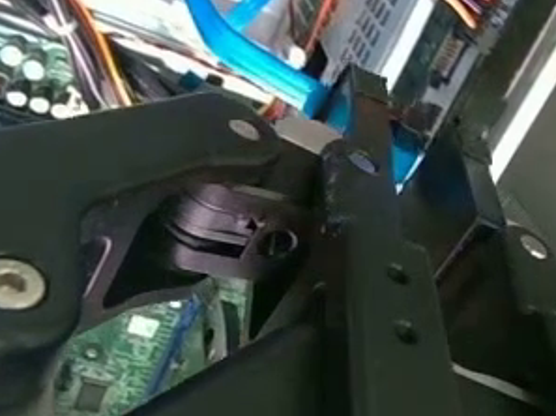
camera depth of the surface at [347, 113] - 5.6 in.
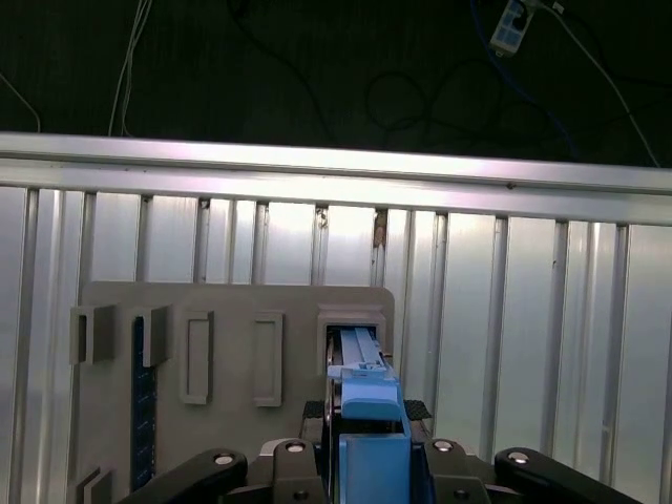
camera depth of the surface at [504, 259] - 10.9 in.
